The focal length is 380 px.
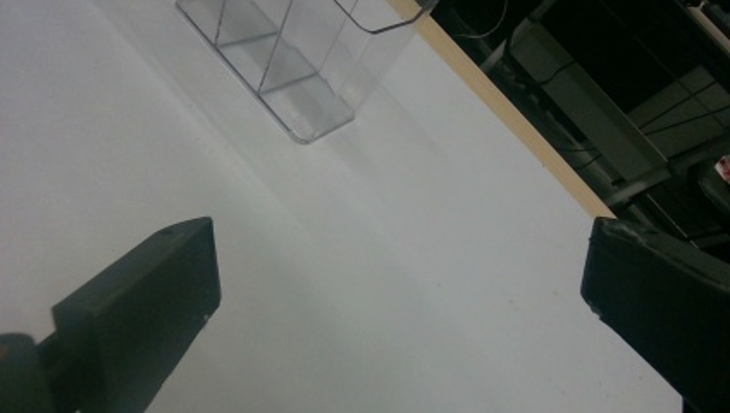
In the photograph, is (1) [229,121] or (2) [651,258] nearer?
(2) [651,258]

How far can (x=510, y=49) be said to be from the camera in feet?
4.830

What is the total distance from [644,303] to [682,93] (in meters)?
1.875

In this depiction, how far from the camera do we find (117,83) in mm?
192

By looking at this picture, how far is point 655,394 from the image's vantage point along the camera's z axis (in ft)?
0.909

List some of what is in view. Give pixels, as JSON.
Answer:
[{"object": "clear organiser", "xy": [284, 59]}]

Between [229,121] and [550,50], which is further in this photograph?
[550,50]

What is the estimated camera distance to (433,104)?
32.0 cm

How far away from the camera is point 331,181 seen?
0.745 ft

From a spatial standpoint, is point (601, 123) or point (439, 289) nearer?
point (439, 289)

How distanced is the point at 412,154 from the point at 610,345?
0.207 meters

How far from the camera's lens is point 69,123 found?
0.171m

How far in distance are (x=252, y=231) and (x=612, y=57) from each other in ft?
5.681

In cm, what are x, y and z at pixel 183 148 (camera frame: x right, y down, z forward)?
(-9.3, -2.9, 19.1)

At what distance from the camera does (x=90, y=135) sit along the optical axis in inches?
6.79

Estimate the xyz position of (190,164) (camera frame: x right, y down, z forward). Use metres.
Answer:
(-0.088, -0.021, 0.189)

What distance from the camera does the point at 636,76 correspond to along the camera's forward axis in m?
1.468

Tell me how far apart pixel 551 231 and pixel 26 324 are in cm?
33.2
